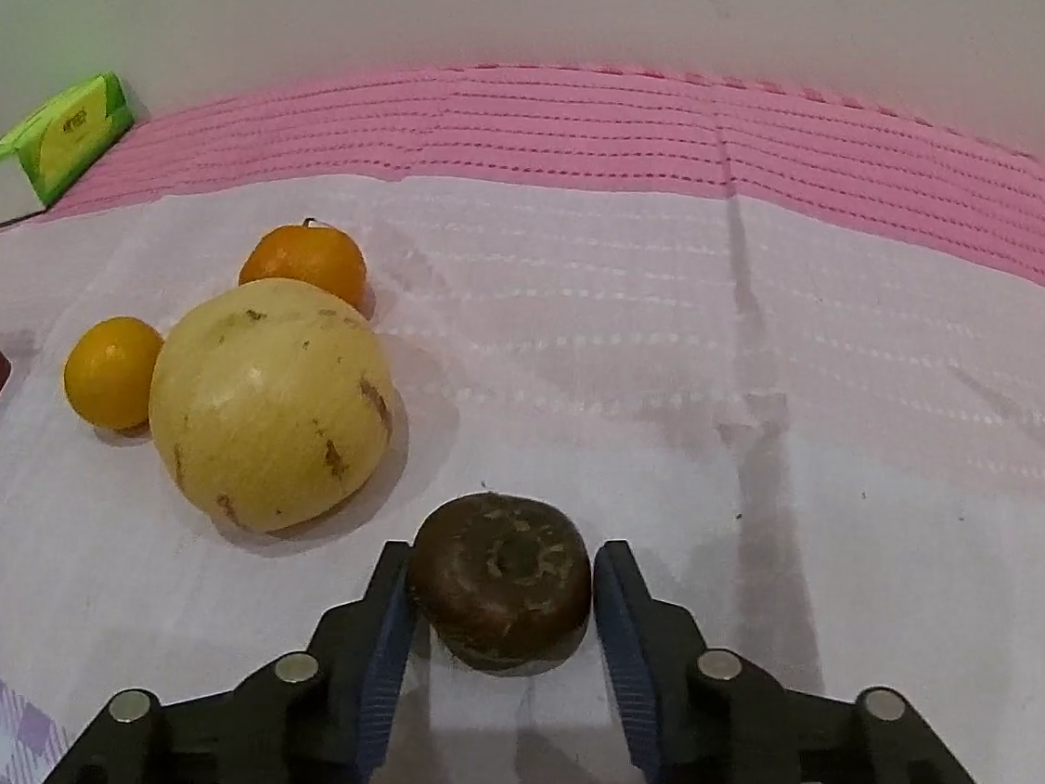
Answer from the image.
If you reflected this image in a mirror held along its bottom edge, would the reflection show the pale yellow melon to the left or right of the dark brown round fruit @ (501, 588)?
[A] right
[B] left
[B]

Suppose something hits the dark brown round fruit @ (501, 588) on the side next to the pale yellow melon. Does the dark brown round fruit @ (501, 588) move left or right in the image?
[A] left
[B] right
[B]

